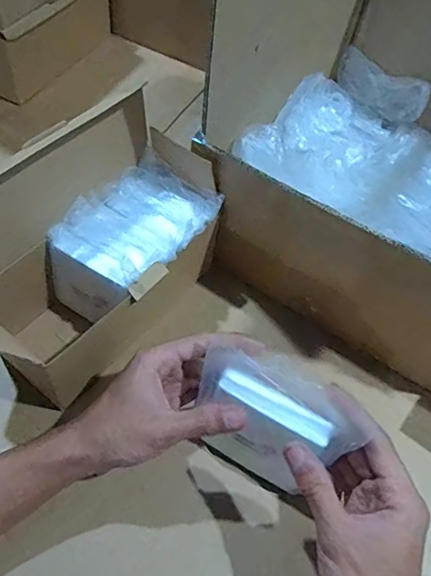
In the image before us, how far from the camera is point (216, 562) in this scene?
0.38m

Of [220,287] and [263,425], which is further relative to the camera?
[220,287]

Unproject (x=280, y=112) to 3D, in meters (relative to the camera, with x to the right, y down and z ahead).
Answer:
(0.069, -0.189, 0.521)

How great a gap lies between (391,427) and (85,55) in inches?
24.84

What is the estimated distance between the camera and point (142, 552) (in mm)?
381

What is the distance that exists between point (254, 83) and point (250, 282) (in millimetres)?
192

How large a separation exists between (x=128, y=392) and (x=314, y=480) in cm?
13.7

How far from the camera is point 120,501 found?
0.39 meters

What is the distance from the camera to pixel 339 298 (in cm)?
46.4

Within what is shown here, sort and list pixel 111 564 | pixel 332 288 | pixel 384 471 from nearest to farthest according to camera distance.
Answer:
pixel 384 471 → pixel 111 564 → pixel 332 288

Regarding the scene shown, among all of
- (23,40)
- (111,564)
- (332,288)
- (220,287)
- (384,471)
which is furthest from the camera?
(23,40)

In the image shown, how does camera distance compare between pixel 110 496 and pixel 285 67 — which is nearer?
pixel 110 496

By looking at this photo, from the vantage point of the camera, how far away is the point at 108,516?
1.269ft

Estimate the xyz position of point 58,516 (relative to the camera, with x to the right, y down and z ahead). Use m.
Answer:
(-0.123, 0.177, 0.380)

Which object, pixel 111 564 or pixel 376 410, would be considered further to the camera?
pixel 376 410

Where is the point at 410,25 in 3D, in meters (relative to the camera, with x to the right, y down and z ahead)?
(0.214, -0.289, 0.539)

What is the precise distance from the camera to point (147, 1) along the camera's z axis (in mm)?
693

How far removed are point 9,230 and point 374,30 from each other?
0.46 m

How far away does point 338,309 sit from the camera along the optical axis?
0.47 m

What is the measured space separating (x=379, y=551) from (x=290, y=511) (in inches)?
4.05

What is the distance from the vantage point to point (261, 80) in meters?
0.45

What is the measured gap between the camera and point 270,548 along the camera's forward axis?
0.39 metres

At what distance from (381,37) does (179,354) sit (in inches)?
17.33
